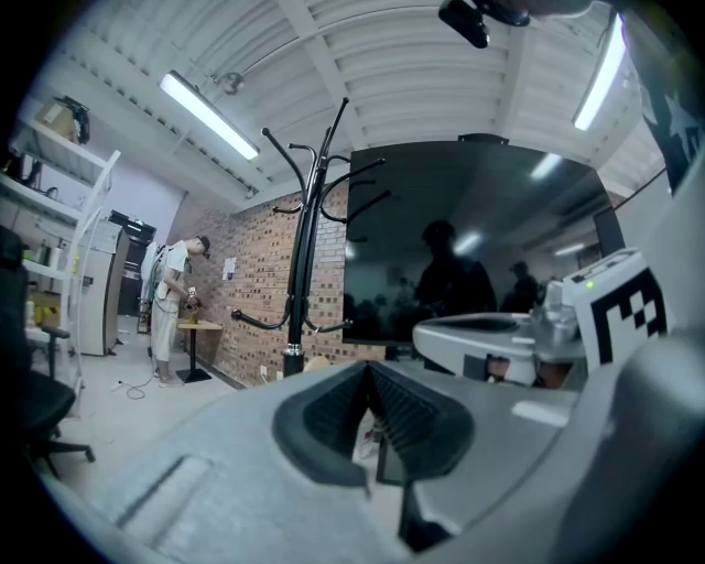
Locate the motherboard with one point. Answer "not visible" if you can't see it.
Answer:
not visible
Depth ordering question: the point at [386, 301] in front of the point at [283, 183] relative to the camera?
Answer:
Yes.
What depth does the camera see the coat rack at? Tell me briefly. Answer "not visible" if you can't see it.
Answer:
Estimated at 36.3 cm.
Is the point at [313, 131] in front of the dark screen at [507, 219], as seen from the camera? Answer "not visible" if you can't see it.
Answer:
No.
